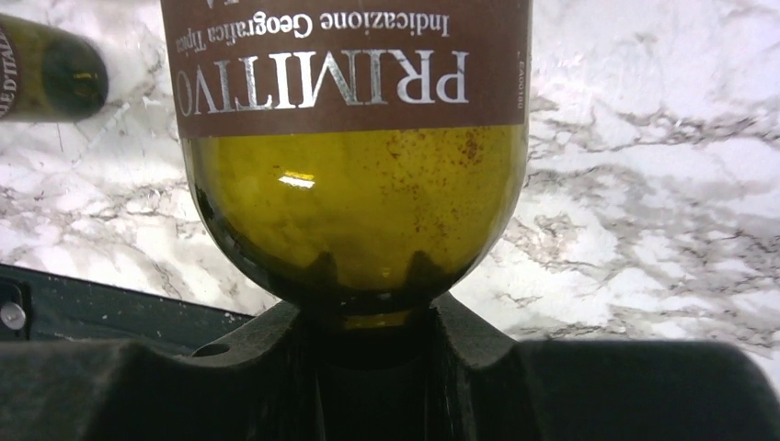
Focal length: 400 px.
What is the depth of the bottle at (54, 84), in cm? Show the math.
Actual span ≈ 6.9 cm
Endpoints: (54, 28), (54, 121)
Span in the image = 121 − 28 = 93 px
Distance = focal length × actual span / span in the image = 400 × 6.9 / 93 = 29.7 cm
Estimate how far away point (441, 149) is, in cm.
7.3
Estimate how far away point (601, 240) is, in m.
0.292
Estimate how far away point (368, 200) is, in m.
0.073
